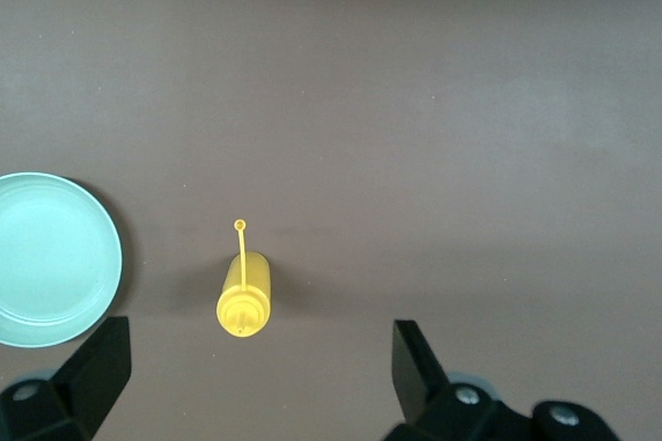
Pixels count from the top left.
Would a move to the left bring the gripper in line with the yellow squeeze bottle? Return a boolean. True
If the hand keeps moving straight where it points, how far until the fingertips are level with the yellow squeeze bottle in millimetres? 217 millimetres.
